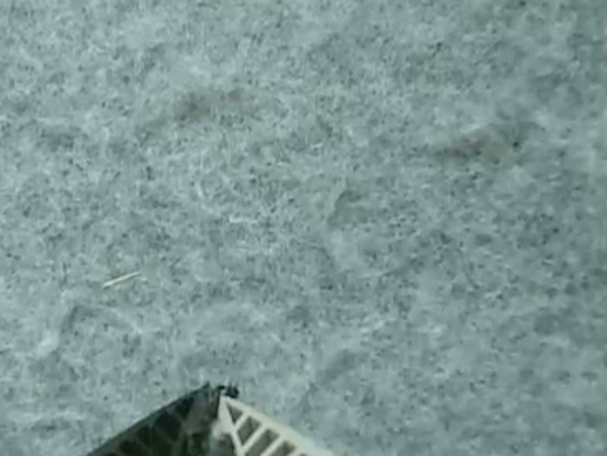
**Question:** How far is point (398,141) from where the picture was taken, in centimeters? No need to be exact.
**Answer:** 14 cm, roughly.

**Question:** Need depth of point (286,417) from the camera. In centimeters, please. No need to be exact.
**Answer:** 13 cm or so.

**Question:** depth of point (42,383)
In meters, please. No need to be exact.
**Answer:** Approximately 0.14 m.

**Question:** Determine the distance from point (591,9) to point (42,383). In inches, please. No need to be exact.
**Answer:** My estimate is 5 in.

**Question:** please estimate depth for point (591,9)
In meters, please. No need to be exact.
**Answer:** Roughly 0.15 m from the viewpoint.

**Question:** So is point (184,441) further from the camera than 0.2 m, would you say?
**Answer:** no

